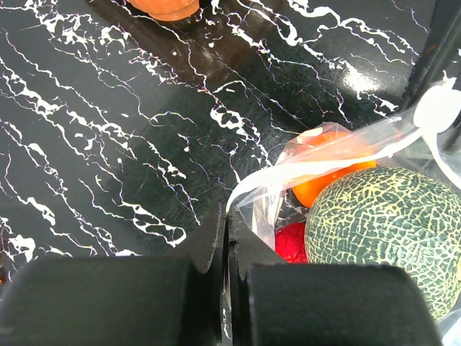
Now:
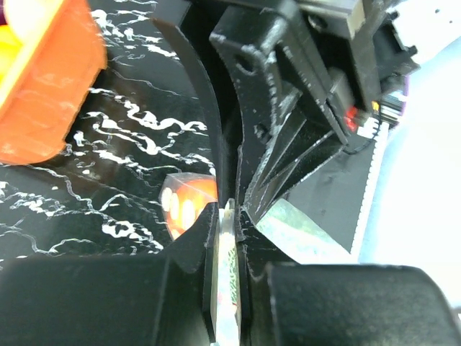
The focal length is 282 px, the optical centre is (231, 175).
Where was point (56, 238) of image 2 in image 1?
[161, 107]
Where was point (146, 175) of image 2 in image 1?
[276, 68]
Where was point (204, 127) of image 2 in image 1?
[365, 29]
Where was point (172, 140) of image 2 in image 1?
[319, 35]
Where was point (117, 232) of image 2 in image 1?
[224, 121]
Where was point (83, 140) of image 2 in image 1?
[217, 7]
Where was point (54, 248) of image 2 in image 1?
[155, 116]
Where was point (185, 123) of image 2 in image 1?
[342, 18]
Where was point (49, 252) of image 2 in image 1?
[150, 120]
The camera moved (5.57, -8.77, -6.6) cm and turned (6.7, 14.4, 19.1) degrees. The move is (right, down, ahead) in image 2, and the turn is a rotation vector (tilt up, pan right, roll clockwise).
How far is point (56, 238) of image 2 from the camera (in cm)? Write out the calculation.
Same point in image 1: (161, 107)
Lens distortion: small
Without the rotation = (161, 107) rotated by (-6.7, -14.4, -19.1) degrees = (67, 176)
Shift in y = 176 - 238 = -62 px
Pixels from centre = 176 - 175 = 1 px
Depth = (focal length * move down - pixels from centre * move ahead) / shift = (282 * (-8.77) - 1 * (-6.6)) / (-62) = (-2473.14 - (-6.6)) / (-62) = -2466.54 / (-62) = 39.8 cm
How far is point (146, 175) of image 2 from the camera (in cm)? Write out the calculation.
Same point in image 1: (276, 68)
Lens distortion: small
Without the rotation = (276, 68) rotated by (-6.7, -14.4, -19.1) degrees = (175, 106)
Shift in y = 106 - 175 = -69 px
Pixels from centre = 106 - 175 = -69 px
Depth = (focal length * move down - pixels from centre * move ahead) / shift = (282 * (-8.77) - (-69) * (-6.6)) / (-69) = (-2473.14 - 455.4) / (-69) = -2928.54 / (-69) = 42.4 cm
